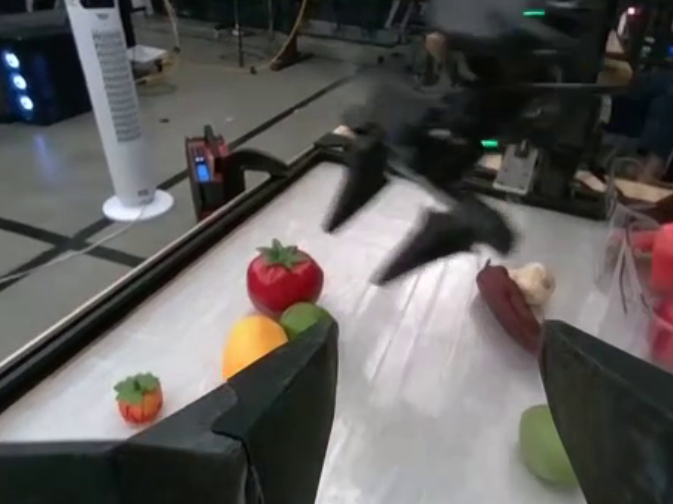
Question: Work out how much farther the spot at 58,11 lies from the camera than the spot at 432,495 does. (in centimetres) No need to be exact. Spell it out.
Answer: three hundred ten centimetres

Question: What depth does the camera see the spot at 660,190 at? (in centimetres) No need to be exact. Spell it out.
Answer: sixty-eight centimetres

Question: need distance the spot at 660,190 to the spot at 58,11
(in centimetres) No need to be exact. Spell it out.
Answer: three hundred eighty-eight centimetres

Question: The spot at 45,67 or the spot at 33,184, which one's closer?
Answer: the spot at 33,184

Question: I need the actual distance from the spot at 63,154 to the spot at 45,67, not the on-screen one. (in centimetres) No need to be exact. Spell it out.
Answer: sixty-four centimetres

Question: What's the z-distance of the spot at 63,154 from the camera? (in centimetres) No need to be exact. Spell it out.
Answer: two hundred eighty-eight centimetres

Question: Camera-to-spot at 379,436 range? (in centimetres) No need to be exact. Spell it out.
Answer: thirty-six centimetres

Question: What's the length of the vector from the spot at 33,184 to the spot at 379,436? (in centimetres) No need to be exact. Spell it out.
Answer: two hundred seventy-two centimetres

